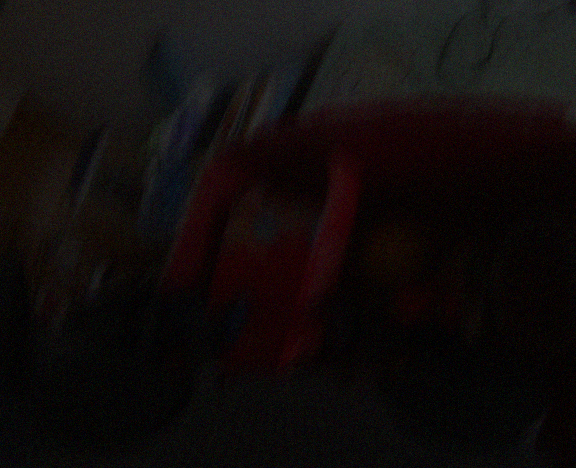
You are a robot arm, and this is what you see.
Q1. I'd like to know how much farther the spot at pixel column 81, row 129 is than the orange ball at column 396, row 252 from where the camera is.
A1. 1.395 m.

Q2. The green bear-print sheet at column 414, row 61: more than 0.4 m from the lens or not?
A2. No.

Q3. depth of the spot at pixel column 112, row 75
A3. 0.759 m.

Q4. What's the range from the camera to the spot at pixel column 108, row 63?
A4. 0.685 m.

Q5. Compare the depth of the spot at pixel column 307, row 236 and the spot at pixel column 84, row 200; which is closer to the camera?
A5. The spot at pixel column 307, row 236.

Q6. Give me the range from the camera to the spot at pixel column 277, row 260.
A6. 0.131 m.

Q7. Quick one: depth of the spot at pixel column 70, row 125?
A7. 1.545 m.

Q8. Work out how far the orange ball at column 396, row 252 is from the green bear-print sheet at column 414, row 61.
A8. 0.268 m.

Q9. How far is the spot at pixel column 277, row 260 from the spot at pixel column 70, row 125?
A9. 2.492 m.

